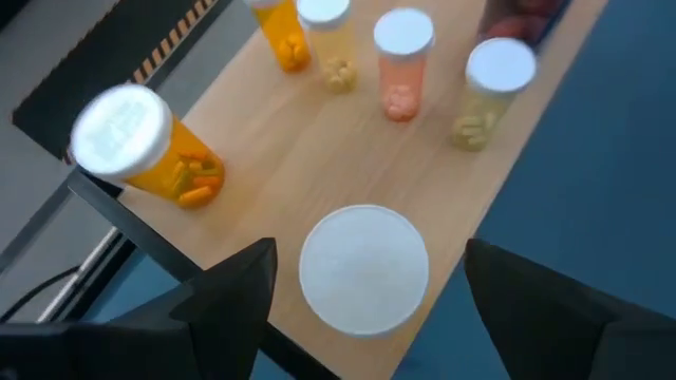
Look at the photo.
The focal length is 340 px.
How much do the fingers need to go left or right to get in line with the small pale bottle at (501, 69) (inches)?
2.2 to the right
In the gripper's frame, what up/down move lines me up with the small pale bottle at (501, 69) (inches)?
2.2 up
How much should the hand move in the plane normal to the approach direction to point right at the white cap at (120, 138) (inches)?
4.3 to the left, 1.0 up
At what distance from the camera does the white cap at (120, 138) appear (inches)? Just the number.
6.0
